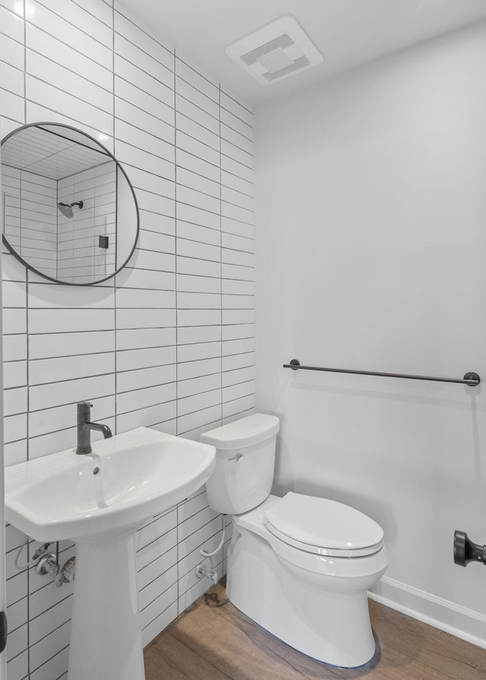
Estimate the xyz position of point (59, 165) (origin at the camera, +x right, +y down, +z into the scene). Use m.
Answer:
(-0.59, -0.56, 1.25)

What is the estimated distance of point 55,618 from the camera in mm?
1234

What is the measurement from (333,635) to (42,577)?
106 centimetres

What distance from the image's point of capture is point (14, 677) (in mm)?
1136

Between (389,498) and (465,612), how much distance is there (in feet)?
1.61

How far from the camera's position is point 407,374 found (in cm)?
169

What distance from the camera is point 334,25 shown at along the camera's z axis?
60.4 inches

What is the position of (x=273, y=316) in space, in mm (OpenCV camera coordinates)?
(168, -126, 2098)

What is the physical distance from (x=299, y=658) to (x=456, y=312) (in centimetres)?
149

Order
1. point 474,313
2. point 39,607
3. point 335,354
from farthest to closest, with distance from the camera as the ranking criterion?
point 335,354
point 474,313
point 39,607

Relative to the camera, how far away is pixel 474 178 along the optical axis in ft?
4.98

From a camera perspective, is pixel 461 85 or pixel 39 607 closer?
pixel 39 607

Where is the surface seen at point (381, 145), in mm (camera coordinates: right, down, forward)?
(621, -873, 1721)

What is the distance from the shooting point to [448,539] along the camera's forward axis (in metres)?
1.61

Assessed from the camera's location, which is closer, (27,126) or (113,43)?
(27,126)

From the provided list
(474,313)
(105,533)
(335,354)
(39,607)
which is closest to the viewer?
(105,533)

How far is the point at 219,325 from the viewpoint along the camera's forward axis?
191 centimetres

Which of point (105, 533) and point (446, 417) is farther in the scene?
point (446, 417)

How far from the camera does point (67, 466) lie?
115cm

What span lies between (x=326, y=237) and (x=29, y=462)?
1562mm

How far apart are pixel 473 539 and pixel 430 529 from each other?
0.53 ft

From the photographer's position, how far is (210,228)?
1.86m

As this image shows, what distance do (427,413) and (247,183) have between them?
1479mm
